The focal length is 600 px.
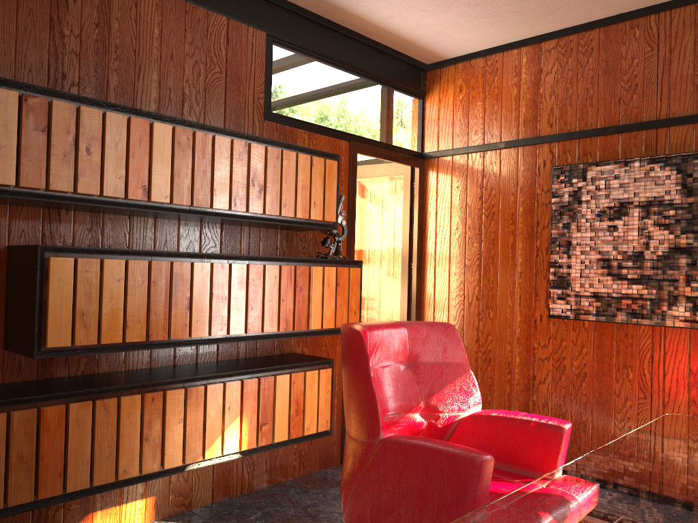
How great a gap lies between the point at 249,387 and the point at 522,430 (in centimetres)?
121

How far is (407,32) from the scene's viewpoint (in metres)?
3.60

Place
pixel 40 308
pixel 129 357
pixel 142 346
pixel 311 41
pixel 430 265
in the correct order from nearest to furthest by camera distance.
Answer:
1. pixel 40 308
2. pixel 142 346
3. pixel 129 357
4. pixel 311 41
5. pixel 430 265

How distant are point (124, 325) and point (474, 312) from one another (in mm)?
2274

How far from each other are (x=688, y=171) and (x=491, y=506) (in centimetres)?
235

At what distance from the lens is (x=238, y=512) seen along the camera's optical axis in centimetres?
283

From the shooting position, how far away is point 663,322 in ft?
9.93

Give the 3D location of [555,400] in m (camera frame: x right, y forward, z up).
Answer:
(1.18, 3.47, -0.80)

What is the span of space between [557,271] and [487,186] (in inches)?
28.6

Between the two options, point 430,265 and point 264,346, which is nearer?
point 264,346

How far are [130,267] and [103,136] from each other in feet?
1.62

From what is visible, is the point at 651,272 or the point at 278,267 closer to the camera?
the point at 278,267

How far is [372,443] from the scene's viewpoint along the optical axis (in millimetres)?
1866

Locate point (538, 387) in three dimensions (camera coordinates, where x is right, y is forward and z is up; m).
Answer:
(1.11, 3.54, -0.74)

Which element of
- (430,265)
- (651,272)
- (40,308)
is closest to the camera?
(40,308)

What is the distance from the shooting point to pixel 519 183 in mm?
3664

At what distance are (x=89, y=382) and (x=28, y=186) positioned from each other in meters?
0.78

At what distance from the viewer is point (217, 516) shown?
278 cm

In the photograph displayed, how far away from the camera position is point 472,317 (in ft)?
12.7

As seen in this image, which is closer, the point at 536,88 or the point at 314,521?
the point at 314,521

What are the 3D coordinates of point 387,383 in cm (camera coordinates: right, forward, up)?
(14, 223, -45)

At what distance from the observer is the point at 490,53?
3808 millimetres

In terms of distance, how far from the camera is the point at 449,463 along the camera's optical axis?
1661 millimetres
